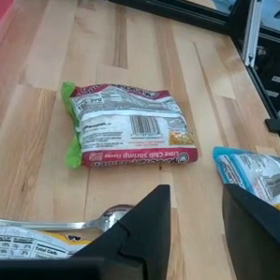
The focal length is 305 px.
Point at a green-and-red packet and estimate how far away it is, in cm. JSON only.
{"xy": [127, 127], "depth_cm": 30.1}
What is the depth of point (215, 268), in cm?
27.6
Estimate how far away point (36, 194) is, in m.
0.265
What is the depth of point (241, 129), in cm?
43.8
